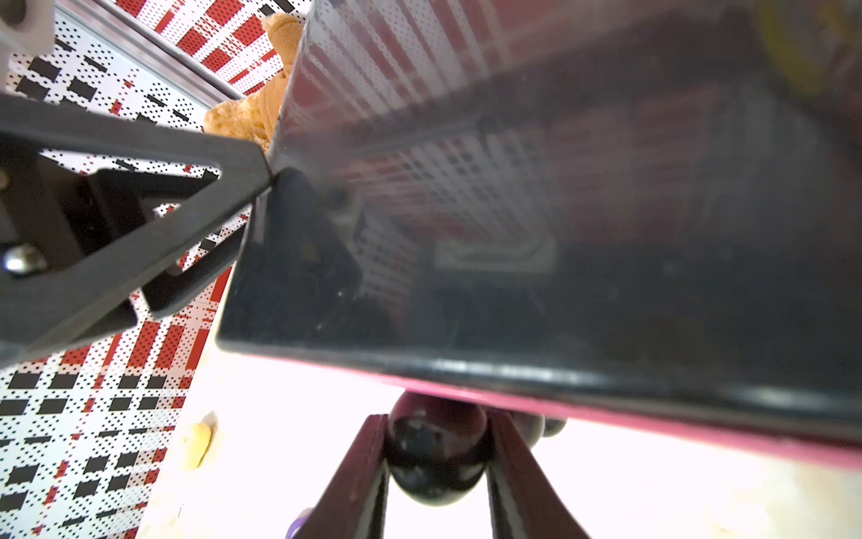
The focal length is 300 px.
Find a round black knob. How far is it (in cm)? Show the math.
Pixel: (438, 442)
Opposite edges: (387, 442), (487, 460)
Span in pixels = sqrt((487 - 387)^2 + (460 - 442)^2) = 102 px
Physical span ≈ 2.5 cm
Distance from the camera = focal length * physical span / span in pixels = 300 * 2.5 / 102 = 7.4 cm
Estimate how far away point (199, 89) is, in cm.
51.3
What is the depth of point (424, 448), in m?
0.071
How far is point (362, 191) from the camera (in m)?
0.085
